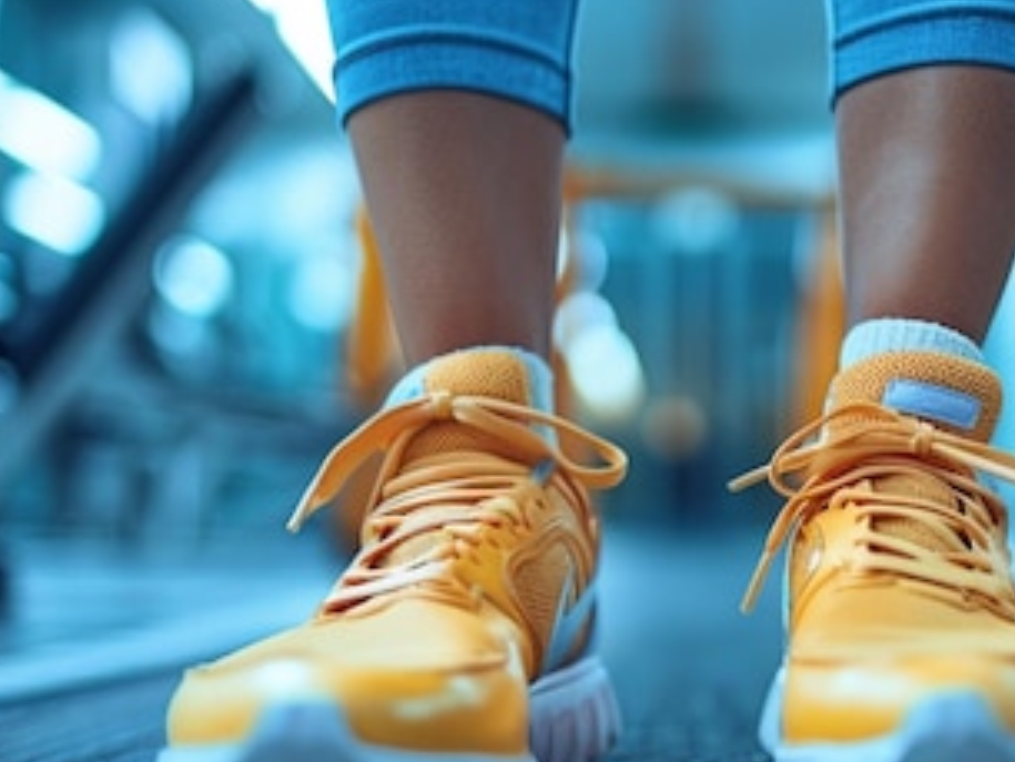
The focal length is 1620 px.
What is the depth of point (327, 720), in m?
0.396
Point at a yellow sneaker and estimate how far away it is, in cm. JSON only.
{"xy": [926, 627], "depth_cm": 44.9}
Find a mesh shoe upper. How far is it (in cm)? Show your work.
Position in the image: (434, 573)
Edges: (217, 743), (560, 420)
Size in pixels = sqrt((560 - 217)^2 + (743 - 420)^2) = 471 px
Physical size ≈ 14.3 cm
Distance = focal length * physical size / size in pixels = 1620 * 14.3 / 471 = 49.2 cm
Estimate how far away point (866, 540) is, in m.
0.489
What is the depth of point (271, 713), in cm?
39.8
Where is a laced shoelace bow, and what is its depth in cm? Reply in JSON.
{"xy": [903, 454], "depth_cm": 51.2}
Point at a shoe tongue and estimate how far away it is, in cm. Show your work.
Position in the image: (930, 404)
Edges: (920, 354), (933, 547)
Size in pixels = sqrt((933 - 920)^2 + (547 - 354)^2) = 193 px
Physical size ≈ 6.1 cm
Distance = focal length * physical size / size in pixels = 1620 * 6.1 / 193 = 51.2 cm
